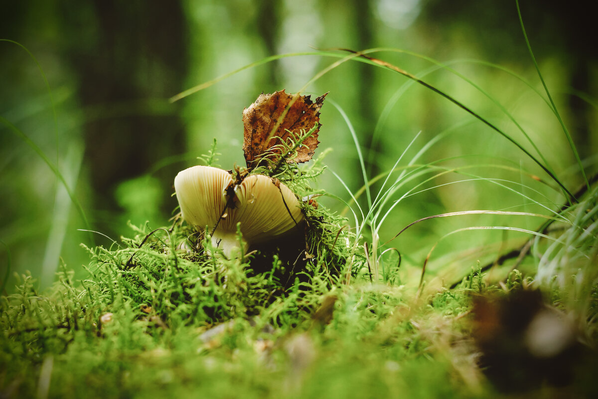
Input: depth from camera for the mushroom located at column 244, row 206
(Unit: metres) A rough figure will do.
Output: That's 0.13 metres.
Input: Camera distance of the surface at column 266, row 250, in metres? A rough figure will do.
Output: That's 0.15 metres.
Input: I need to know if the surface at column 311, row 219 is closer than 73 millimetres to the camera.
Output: no
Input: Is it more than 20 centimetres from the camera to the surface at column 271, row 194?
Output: no
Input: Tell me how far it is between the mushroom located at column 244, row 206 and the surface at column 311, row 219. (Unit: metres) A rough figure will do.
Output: Roughly 0.03 metres in a straight line.
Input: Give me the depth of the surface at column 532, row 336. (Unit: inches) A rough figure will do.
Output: Depth: 4 inches.
